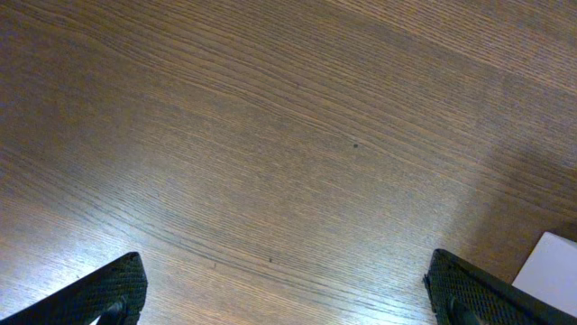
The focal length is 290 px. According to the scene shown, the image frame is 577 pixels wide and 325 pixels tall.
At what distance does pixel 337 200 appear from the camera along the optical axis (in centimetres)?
28.1

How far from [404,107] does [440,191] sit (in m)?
0.087

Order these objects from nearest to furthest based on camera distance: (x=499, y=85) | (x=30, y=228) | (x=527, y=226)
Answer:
(x=499, y=85), (x=527, y=226), (x=30, y=228)

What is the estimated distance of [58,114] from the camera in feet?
0.910

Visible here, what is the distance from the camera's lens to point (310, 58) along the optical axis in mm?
256

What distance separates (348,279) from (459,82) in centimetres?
21.3

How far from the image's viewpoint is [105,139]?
0.280 metres

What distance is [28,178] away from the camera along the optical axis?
29.2 cm

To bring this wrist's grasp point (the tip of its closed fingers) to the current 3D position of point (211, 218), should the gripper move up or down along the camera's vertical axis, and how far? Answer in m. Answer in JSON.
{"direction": "down", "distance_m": 0.022}

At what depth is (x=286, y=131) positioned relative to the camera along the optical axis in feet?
0.886

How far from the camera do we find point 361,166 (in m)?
0.273

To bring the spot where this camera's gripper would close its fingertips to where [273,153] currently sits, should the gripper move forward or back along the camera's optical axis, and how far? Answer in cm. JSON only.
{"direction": "forward", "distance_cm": 18.0}

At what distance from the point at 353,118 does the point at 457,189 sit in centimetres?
11.9

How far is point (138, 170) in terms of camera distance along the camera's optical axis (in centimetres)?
28.5

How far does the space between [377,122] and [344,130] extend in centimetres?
3.0

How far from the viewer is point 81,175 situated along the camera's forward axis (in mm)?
289

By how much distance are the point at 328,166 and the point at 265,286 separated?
0.143 m

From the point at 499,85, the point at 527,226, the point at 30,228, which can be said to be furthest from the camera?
the point at 30,228

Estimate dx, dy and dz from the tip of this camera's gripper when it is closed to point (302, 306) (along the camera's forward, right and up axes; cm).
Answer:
(21.2, 1.4, -11.7)

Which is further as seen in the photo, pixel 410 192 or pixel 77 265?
pixel 77 265

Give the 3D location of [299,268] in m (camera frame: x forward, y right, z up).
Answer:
(0.298, 0.010, -0.107)

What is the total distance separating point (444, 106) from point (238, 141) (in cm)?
18.8

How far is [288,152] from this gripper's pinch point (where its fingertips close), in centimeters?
18.4

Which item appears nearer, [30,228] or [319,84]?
[319,84]

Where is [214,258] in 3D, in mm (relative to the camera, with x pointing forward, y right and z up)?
(300, -78, -98)

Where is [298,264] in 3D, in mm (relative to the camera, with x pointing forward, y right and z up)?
(297, 9, -102)

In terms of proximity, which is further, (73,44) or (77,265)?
(77,265)
